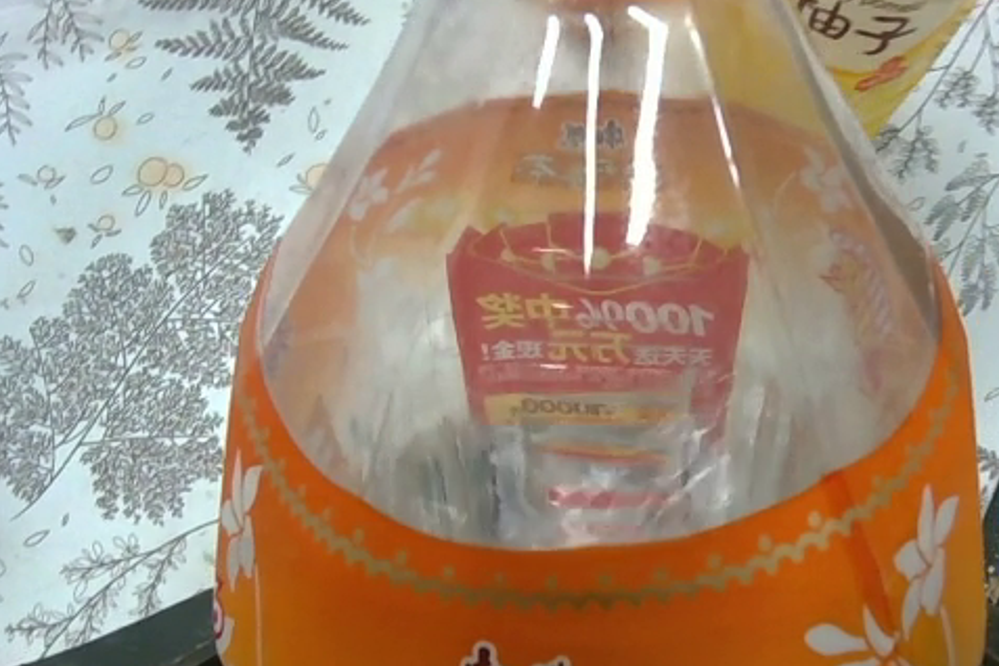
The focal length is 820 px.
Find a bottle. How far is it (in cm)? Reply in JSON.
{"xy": [597, 597], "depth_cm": 6.0}
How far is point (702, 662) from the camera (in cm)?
6.2
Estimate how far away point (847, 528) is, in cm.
6.3
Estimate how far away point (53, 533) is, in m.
0.280
